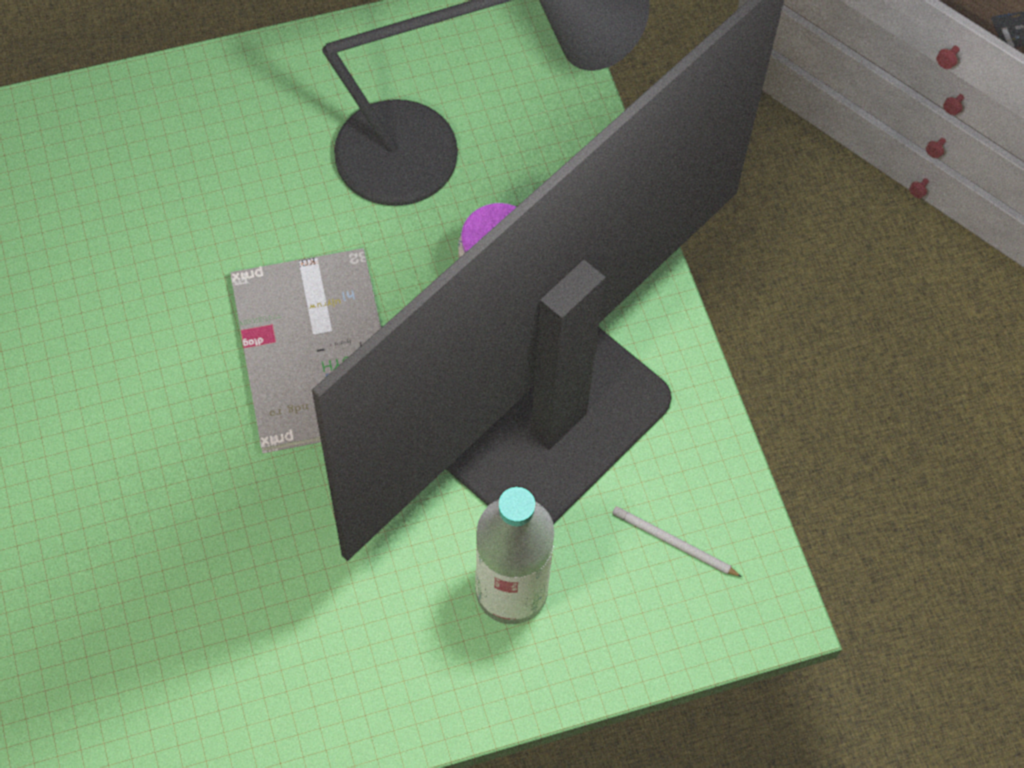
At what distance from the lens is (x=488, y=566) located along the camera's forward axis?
1.55 m

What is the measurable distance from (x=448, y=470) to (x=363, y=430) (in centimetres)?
35.0

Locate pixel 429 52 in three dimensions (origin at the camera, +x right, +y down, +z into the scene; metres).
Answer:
(-0.091, -0.367, 1.962)

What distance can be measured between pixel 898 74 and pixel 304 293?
110.7 cm

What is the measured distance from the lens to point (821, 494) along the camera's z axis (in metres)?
2.49

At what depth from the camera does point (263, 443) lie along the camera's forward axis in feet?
5.68

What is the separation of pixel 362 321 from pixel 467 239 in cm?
15.5

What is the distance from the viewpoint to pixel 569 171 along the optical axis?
136.5 cm

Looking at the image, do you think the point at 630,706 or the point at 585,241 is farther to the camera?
the point at 630,706

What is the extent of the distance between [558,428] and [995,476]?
1026 mm

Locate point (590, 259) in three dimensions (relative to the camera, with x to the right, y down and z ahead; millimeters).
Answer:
(68, -108, 1540)

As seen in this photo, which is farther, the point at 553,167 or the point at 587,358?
the point at 553,167

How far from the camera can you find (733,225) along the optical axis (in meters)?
2.69

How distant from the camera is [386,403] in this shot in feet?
4.55

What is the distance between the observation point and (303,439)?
5.685ft

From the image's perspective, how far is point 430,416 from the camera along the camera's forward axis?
4.877 ft
